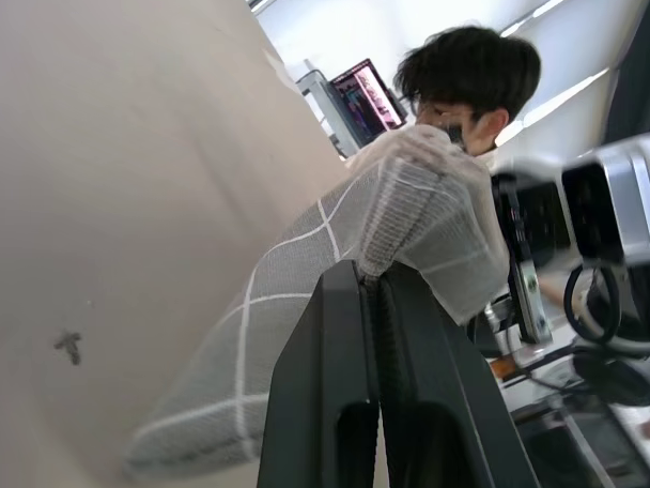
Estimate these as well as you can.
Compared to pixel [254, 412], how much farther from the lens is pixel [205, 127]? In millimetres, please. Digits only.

185

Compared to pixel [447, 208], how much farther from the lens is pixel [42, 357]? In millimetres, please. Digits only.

25

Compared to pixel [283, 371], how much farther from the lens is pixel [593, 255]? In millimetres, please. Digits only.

144

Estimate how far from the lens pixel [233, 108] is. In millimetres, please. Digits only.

347

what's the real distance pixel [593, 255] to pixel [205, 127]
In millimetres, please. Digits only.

239

